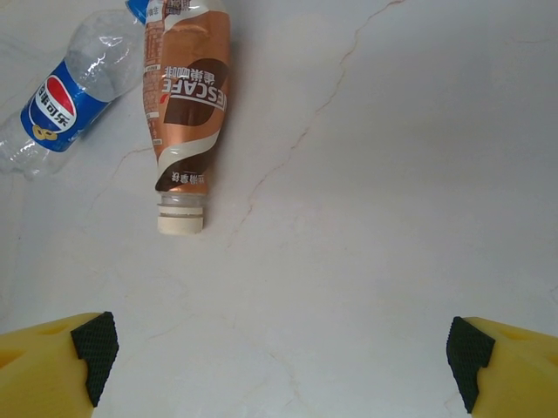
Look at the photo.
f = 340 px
The blue label at (61, 109) lies ahead of the gripper tips, along the gripper axis, by 24.1 centimetres.
The side of the gripper that the white cap at (177, 219) is on is the left.
The white cap at (177, 219) lies ahead of the gripper tips, along the gripper axis, by 13.8 centimetres.
With respect to the gripper tips, the lateral displacement of the blue label at (61, 109) is 19.7 centimetres left.
